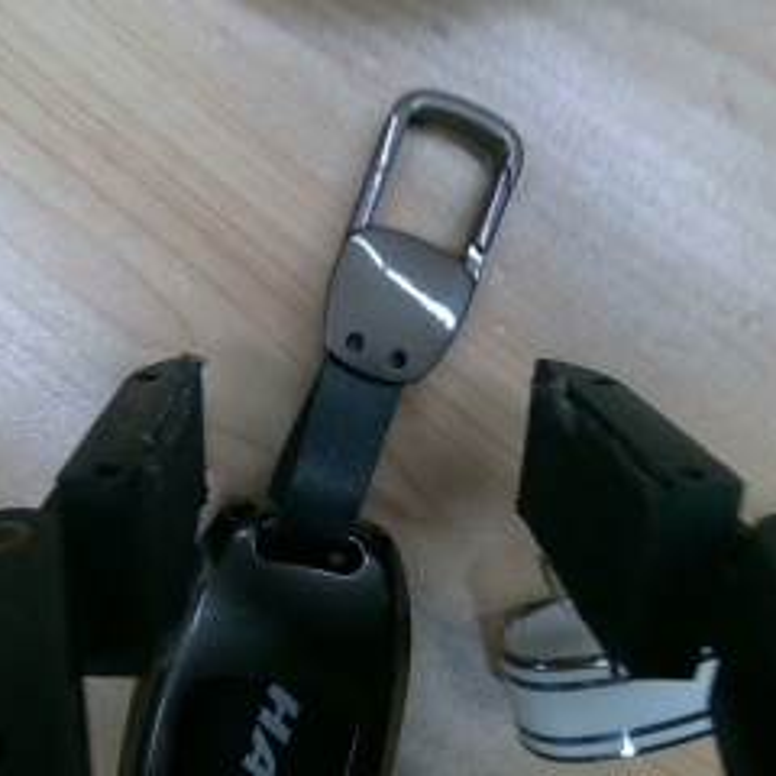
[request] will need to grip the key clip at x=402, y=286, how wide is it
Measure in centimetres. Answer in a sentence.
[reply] To fit around the key clip at x=402, y=286, the fingers should spread 2.1 cm.
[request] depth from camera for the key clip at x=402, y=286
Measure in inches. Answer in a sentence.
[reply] The estimated depth of the key clip at x=402, y=286 from the camera is 4.0 in.
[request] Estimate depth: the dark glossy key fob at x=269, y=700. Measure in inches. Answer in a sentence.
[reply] Looking through the camera, the dark glossy key fob at x=269, y=700 is about 4.0 in away.
